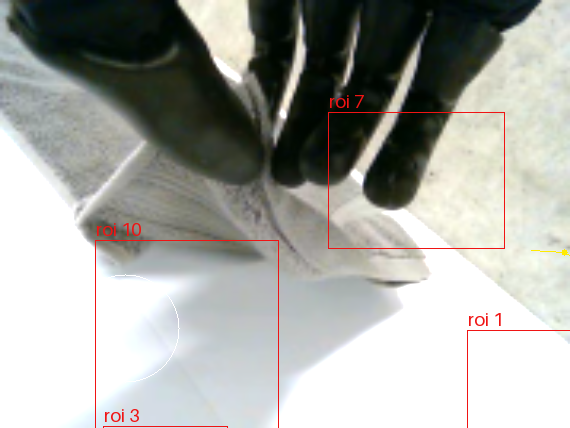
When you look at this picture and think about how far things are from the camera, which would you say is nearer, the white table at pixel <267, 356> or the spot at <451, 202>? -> the white table at pixel <267, 356>
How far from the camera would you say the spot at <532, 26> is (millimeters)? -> 505 mm
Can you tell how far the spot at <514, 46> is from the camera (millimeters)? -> 519 mm
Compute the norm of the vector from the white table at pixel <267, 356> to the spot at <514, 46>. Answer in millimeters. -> 582 mm
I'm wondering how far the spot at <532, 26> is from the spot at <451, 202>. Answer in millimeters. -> 279 mm
